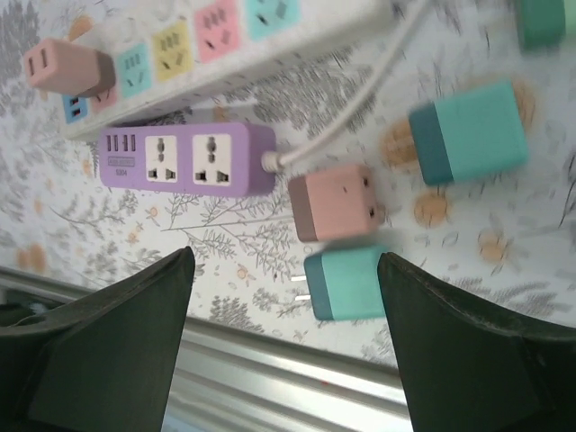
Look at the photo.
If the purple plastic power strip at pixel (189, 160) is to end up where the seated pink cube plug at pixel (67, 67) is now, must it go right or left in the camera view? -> left
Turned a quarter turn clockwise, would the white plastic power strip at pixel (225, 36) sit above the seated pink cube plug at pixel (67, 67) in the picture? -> no
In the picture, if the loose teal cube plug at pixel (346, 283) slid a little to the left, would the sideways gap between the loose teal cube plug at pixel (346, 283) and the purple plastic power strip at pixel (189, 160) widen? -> no
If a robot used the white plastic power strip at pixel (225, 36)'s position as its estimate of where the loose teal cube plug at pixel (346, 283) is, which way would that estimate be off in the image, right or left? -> left
